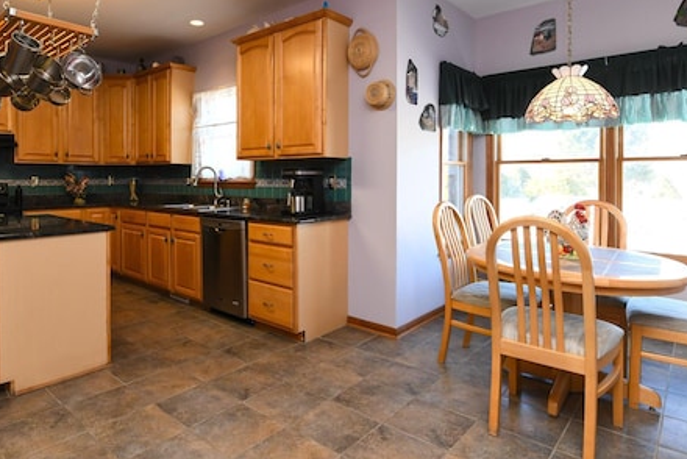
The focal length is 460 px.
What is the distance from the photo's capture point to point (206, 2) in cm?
365

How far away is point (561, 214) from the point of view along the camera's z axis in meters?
2.82

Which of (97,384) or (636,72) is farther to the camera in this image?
(636,72)

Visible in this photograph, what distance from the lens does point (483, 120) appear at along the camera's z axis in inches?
167

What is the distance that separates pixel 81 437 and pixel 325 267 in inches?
74.8

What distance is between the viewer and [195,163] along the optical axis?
16.2 ft

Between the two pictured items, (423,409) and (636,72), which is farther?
(636,72)

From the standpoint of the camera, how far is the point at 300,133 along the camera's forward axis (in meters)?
3.38

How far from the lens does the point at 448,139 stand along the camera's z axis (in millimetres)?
4055

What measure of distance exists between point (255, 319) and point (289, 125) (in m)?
1.52

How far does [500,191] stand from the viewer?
4.39 meters

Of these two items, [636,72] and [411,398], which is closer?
[411,398]

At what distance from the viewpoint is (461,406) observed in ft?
8.16

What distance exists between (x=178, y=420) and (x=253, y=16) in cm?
343

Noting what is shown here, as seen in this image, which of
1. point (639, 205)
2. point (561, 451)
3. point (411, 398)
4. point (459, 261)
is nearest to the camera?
point (561, 451)

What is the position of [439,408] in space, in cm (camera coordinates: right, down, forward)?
(47, 90, 247)

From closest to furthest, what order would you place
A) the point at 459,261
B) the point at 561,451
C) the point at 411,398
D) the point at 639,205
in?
the point at 561,451
the point at 411,398
the point at 459,261
the point at 639,205

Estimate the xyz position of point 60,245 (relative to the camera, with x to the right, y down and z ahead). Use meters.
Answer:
(-1.60, 0.09, 2.43)

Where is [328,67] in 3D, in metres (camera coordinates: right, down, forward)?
(-0.12, -1.19, 3.27)

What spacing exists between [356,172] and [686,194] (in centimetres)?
238

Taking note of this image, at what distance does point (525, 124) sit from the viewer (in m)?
4.04

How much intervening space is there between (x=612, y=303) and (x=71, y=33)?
11.7 feet

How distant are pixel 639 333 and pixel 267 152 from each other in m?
2.60
